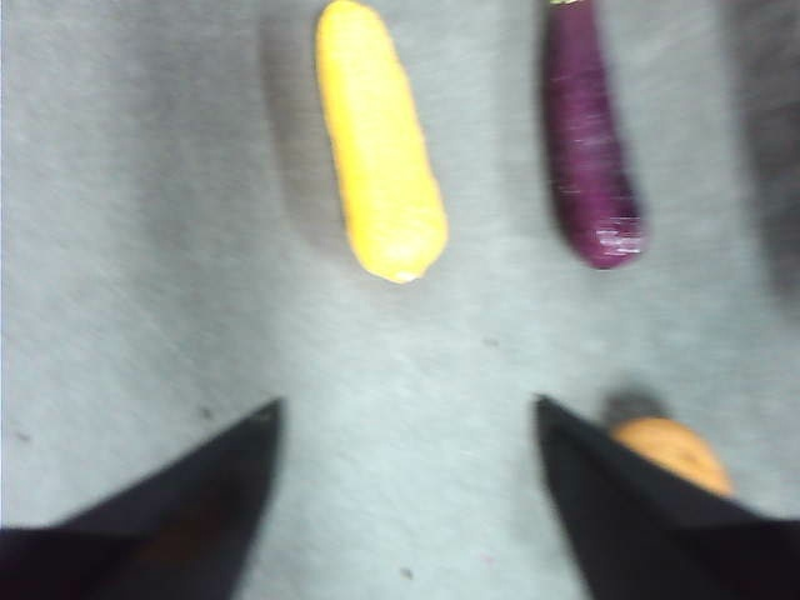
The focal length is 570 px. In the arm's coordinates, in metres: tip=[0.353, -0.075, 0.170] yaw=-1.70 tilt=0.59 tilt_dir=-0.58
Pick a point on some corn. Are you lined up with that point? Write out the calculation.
Corn: at (378, 143)
Where the gripper would land: (322, 405)
Error right in the picture ≈ 0.018 m
Error up in the picture ≈ 0.120 m
Picture right, in the arm's axes = (cos(yaw), sin(yaw)) = (cos(-1.70), sin(-1.70)) = (-0.129, -0.992)
Picture up, in the arm's axes = (-sin(yaw), cos(yaw)) = (0.992, -0.129)
Move = error right * picture right + error up * picture up = 0.018 * (-0.129, -0.992) + 0.120 * (0.992, -0.129) = (0.117, -0.033) m
New position = tip + move = (0.353, -0.075) + (0.117, -0.033) = (0.470, -0.108) m
Length of the move = sqrt(0.117^2 + (-0.033)^2) = 0.122 m
Lined up (within 0.02 m)? 0.122 >= 0.02, so no
